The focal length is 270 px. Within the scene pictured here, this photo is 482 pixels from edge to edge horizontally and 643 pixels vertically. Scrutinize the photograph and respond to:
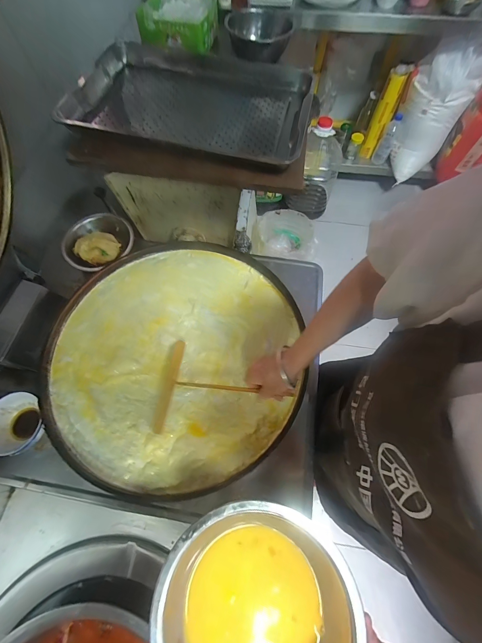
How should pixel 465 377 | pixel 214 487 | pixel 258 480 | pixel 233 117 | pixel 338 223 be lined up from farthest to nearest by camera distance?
pixel 338 223 > pixel 233 117 > pixel 258 480 > pixel 214 487 > pixel 465 377

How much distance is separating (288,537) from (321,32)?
1.868m

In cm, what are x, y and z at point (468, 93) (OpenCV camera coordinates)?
(121.4, -121.2, 144.5)

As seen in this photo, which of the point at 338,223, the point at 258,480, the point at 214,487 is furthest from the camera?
the point at 338,223

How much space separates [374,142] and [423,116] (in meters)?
0.259

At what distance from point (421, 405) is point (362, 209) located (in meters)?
1.955

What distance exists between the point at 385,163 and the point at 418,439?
2056 mm

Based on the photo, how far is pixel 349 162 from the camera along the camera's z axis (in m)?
1.790

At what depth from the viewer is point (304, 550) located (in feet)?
0.992

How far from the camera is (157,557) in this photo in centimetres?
58.9

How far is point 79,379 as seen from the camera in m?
0.548

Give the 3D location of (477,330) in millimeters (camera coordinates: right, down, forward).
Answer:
(163, 6, 187)

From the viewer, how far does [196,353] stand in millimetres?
571

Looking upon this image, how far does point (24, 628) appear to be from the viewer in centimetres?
43.8

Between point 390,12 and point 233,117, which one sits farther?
point 390,12

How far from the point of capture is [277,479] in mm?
526

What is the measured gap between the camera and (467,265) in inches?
7.96

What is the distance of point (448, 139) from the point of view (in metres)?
1.601

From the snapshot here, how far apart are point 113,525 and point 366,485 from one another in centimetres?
61.6

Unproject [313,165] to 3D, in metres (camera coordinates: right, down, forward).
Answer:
(0.424, -0.910, 1.587)

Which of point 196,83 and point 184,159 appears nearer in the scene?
point 184,159

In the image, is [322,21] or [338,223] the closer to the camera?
[322,21]

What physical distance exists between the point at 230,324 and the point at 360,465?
36.6 cm
